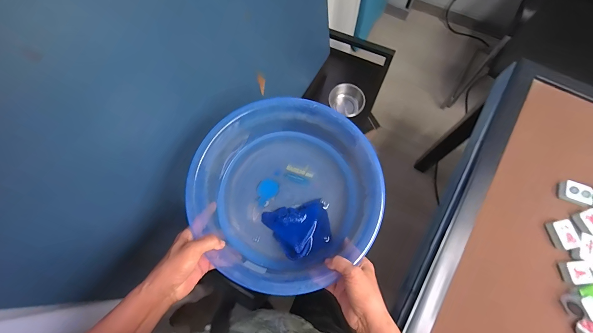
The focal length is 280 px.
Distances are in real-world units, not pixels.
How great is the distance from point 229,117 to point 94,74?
23.5 cm

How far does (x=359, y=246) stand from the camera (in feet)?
1.492

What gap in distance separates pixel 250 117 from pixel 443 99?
47.48 inches

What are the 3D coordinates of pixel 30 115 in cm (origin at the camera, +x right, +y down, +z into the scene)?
(-38.4, -7.4, 41.0)

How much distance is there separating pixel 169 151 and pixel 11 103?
0.334 m

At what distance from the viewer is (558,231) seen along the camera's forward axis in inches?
22.28

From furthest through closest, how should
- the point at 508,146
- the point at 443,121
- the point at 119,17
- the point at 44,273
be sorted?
the point at 443,121 → the point at 508,146 → the point at 44,273 → the point at 119,17

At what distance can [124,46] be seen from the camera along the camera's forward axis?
19.75 inches

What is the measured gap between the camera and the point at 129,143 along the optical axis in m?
0.607

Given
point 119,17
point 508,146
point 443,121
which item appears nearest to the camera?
point 119,17

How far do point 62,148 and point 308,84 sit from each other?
67.1 cm

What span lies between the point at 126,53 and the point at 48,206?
30.9cm

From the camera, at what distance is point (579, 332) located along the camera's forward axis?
1.695 ft

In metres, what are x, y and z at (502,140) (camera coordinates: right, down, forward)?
(0.484, -0.060, 0.644)

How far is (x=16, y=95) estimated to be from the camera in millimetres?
375

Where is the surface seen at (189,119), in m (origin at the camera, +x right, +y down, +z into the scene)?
(-0.270, -0.118, 0.707)

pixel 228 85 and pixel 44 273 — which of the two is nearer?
pixel 44 273

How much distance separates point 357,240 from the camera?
0.466 metres

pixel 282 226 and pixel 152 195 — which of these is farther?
pixel 152 195

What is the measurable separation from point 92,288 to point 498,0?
1836 mm

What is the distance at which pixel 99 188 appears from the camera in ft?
1.922

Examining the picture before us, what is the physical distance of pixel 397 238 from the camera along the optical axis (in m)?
1.388

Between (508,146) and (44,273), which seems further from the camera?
(508,146)
